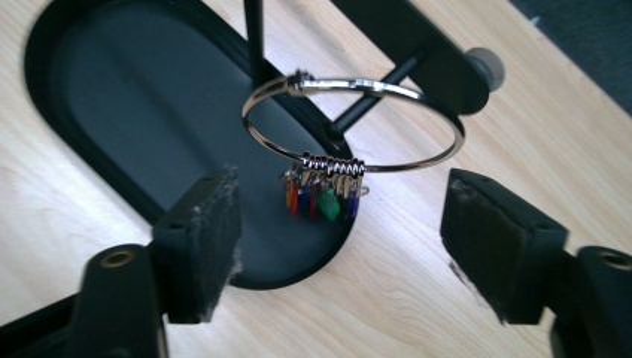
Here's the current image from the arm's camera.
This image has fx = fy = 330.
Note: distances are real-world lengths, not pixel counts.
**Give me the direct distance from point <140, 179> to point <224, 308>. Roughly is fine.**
Best guess: 13 cm.

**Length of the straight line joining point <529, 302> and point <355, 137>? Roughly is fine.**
Straight line: 24 cm.

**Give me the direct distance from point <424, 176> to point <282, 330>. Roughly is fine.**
Just about 19 cm.

